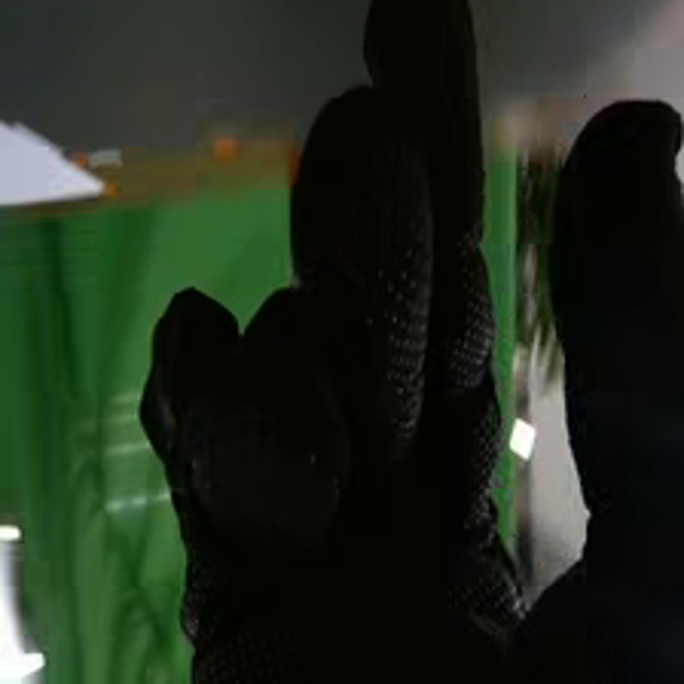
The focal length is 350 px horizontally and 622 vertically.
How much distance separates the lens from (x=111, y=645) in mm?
1221

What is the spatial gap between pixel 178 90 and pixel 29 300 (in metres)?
1.331

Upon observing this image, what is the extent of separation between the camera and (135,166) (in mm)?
298

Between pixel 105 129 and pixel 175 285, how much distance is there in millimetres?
1095

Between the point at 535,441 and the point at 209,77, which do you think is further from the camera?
the point at 535,441

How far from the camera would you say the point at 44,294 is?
45.53 inches

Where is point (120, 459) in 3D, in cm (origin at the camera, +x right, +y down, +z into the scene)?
(-79.3, 23.8, 120.8)

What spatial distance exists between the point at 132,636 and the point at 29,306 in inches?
28.86

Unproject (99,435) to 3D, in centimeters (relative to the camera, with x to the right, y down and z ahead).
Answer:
(-85.9, 18.8, 119.3)

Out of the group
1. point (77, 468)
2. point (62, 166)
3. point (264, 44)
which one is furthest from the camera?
point (77, 468)

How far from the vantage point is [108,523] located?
3.939 ft

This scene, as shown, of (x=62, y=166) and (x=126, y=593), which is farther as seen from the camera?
(x=126, y=593)

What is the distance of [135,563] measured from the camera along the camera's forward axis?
123.0 cm

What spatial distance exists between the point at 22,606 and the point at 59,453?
30.7cm

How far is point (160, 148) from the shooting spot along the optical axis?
0.913 feet

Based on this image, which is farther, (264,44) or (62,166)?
(62,166)

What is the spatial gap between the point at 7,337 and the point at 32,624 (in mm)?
551

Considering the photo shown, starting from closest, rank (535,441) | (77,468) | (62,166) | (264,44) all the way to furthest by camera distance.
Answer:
(264,44), (62,166), (77,468), (535,441)

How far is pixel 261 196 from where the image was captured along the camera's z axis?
1304mm

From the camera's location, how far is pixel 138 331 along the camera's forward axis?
121.8 centimetres

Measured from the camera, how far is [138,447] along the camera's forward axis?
48.14 inches

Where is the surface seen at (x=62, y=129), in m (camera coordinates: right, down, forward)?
(-0.193, -0.080, 0.233)

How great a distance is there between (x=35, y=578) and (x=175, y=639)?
46.6 cm
